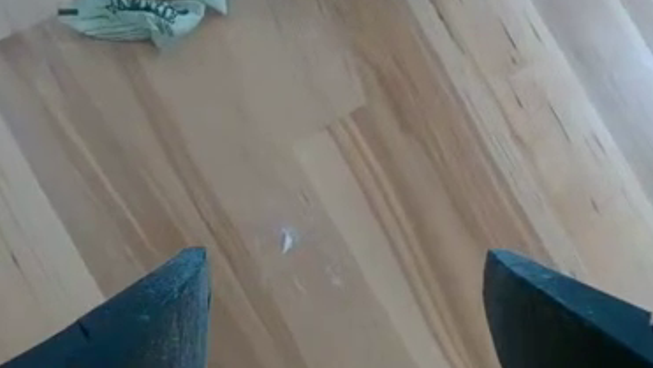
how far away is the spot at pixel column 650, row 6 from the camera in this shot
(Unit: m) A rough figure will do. 0.28 m
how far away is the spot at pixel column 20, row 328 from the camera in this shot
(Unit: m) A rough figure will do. 0.19 m
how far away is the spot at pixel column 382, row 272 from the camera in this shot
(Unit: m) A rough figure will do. 0.23 m
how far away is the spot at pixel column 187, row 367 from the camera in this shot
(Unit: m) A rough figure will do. 0.09 m
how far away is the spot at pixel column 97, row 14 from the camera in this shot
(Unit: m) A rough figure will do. 0.21 m
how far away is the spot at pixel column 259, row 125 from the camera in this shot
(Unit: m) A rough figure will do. 0.22 m
